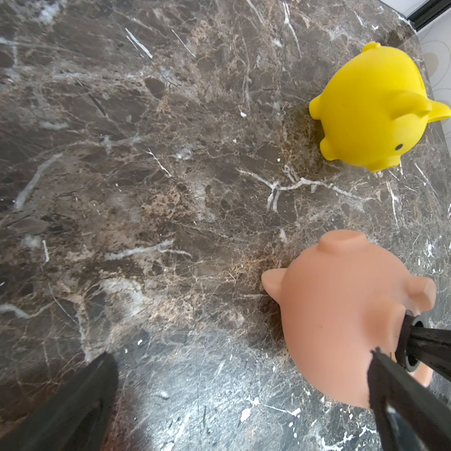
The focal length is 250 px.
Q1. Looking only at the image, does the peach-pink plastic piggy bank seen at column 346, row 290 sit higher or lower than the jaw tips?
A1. Higher.

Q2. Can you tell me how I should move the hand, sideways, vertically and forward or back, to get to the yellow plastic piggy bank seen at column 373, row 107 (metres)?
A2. 0.130 meters right, then 0.073 meters up, then 0.207 meters forward.

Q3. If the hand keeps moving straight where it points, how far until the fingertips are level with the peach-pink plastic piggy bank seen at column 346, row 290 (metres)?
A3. 0.067 meters.

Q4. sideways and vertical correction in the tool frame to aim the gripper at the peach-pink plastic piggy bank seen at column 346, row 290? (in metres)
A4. 0.069 meters right, then 0.022 meters down.

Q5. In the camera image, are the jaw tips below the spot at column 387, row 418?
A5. No.

